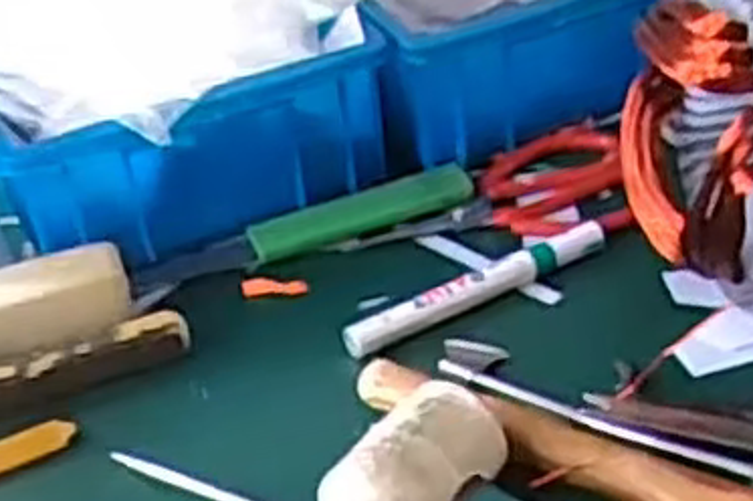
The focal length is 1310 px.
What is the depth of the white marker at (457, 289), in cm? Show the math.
Opposite edges: (345, 345), (605, 231)
Actual span across the view: about 13.5 cm
Span in the image = sqrt((605 - 345)^2 + (345 - 231)^2) = 284 px
Depth = focal length * actual span / span in the image = 1310 * 13.5 / 284 = 62.3 cm
